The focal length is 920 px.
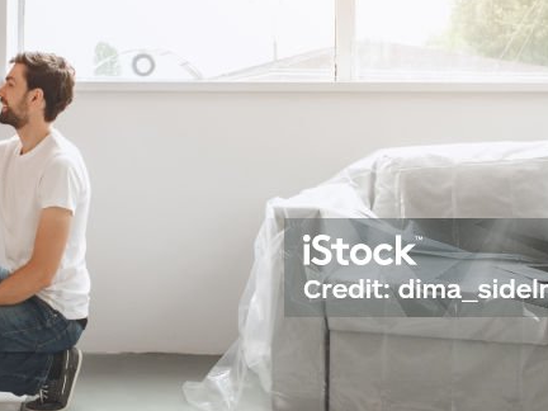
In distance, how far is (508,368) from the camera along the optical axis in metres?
2.54

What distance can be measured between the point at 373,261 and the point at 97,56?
4.64 feet

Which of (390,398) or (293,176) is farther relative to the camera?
(293,176)

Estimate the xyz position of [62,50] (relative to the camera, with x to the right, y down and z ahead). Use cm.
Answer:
(-80, -59, 342)

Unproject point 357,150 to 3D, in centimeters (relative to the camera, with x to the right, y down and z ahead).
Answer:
(30, -20, 340)

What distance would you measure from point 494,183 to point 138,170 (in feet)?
3.97

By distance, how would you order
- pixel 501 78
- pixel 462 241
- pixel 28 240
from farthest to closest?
1. pixel 501 78
2. pixel 462 241
3. pixel 28 240

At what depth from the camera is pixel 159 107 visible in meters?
3.31

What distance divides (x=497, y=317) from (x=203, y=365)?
111 cm

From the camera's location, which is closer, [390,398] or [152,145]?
[390,398]

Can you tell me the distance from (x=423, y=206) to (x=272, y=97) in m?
0.69

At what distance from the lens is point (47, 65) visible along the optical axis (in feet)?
8.12

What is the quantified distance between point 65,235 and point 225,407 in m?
0.70

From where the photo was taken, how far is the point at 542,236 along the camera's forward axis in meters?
2.99

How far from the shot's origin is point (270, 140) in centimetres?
336

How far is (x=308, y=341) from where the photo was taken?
257cm

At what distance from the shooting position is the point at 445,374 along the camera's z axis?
2551mm

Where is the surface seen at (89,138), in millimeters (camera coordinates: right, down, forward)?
(-666, -239, 3290)

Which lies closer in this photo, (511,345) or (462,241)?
(511,345)

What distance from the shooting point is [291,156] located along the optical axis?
337cm

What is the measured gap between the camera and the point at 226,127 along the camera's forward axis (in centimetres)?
334

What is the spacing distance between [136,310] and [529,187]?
4.59 feet

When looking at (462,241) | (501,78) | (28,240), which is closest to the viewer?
(28,240)
